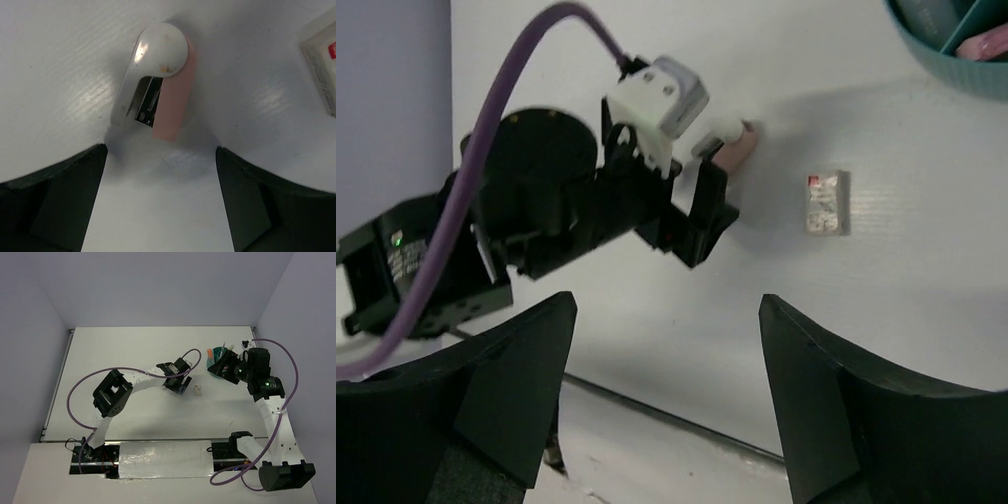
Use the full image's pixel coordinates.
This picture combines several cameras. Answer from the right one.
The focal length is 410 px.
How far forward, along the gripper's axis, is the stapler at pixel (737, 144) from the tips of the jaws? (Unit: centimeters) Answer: That'd be 24.1 cm.
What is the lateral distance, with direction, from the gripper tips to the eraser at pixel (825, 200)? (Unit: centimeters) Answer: Estimate: 12.5 cm right.
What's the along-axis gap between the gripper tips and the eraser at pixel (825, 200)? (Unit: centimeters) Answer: 17.1 cm.
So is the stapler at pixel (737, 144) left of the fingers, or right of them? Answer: right
